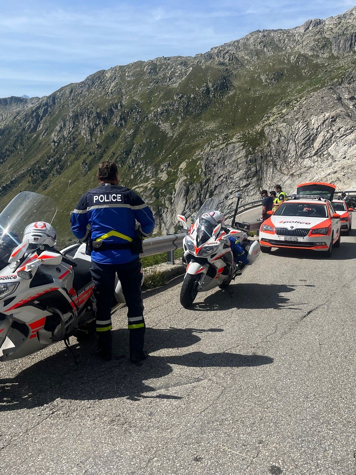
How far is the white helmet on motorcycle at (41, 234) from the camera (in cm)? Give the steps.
Edges: (23, 234), (56, 234)
Actual size ≈ 33.3 cm
Size in pixels = 56 − 23 = 33 px
Focal length ≈ 430 px
Distance from the camera = focal length × actual size / size in pixels = 430 × 33.3 / 33 = 433.9 cm
